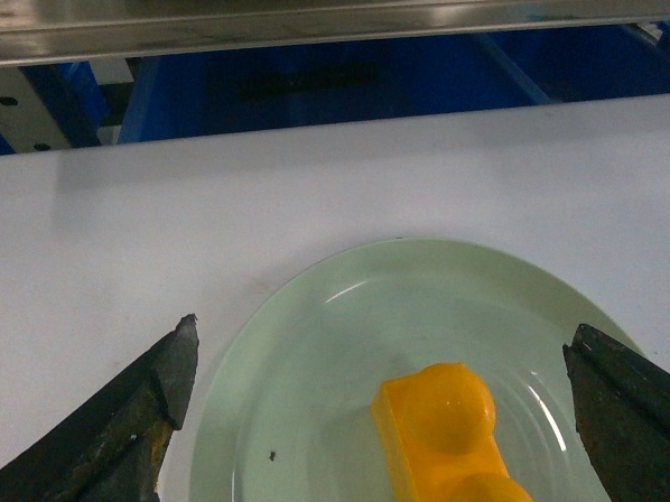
Which way should you move, and how far in each direction, so you point directly at the green plate @ (306,393), in centimetres? Number only. Positive means right and down. [-2.2, 7.6]
how far in front of the tool tip is the block @ (448,431), along the approach
(in centimetres) Number only. 0.9
Lateral offset, tool tip to the block @ (448,431), in centimetres? Number only. Count right as positive. 2.2
Along the tool's pointing axis, how far past the tip is the green plate @ (306,393), in centimetres? Number only. 5.3
To aim at the block @ (448,431), must I shift up or down in what my camera sees? down
